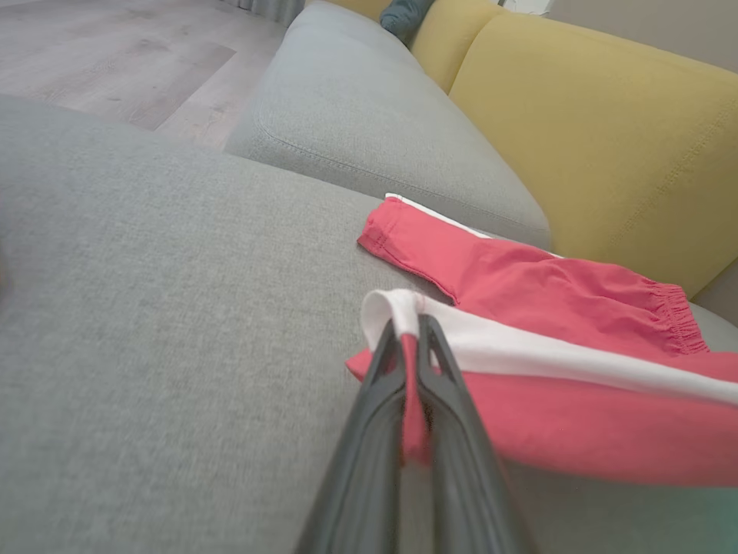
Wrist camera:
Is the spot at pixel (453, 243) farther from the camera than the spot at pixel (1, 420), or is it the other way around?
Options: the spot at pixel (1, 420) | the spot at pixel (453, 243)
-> the spot at pixel (453, 243)
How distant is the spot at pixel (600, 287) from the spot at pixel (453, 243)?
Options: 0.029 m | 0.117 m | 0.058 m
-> 0.117 m
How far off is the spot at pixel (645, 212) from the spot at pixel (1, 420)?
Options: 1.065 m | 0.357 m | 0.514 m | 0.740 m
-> 0.740 m
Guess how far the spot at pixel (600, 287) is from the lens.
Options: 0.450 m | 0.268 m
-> 0.268 m
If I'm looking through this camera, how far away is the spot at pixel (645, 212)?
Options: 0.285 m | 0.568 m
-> 0.568 m
